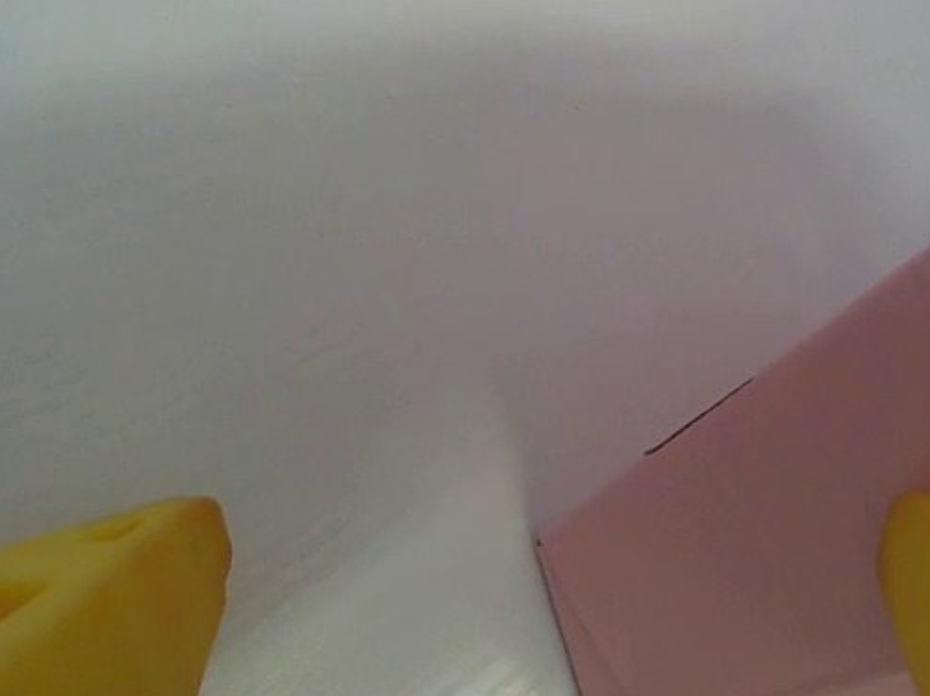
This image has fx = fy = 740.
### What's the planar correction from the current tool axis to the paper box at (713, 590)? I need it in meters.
right: 0.027, down: 0.024

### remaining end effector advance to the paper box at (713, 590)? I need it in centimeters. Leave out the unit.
1.2

